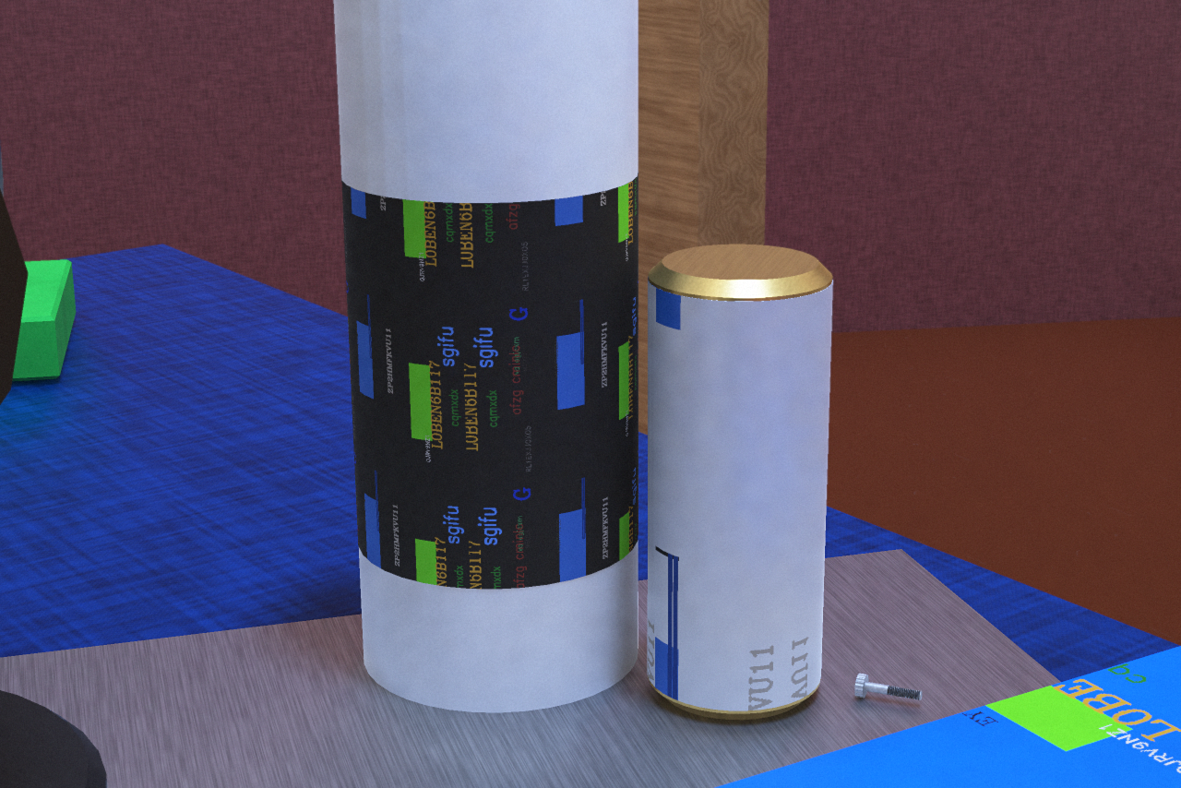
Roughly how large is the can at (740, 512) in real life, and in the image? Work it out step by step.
Real size ~ 13.9 cm
Endpoints: (740, 244), (740, 719)
Size in the image = 719 - 244 = 475 px
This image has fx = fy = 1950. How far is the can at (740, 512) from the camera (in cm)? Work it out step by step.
Depth = focal length * real size / size in the image = 1950 * 13.9 / 475 = 57.1 cm
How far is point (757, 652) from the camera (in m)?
0.568
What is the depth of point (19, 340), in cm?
91.1
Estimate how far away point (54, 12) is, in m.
2.961
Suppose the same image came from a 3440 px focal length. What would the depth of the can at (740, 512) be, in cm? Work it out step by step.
Depth = focal length * real size / size in the image = 3440 * 13.9 / 475 = 100.7 cm
